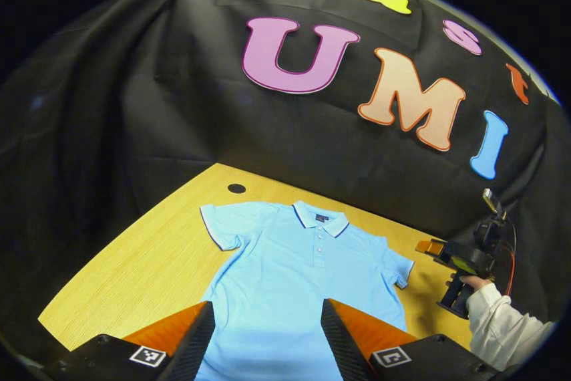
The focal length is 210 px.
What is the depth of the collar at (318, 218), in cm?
56.4
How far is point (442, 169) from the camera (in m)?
0.490
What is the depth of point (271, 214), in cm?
52.4
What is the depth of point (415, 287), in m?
0.421
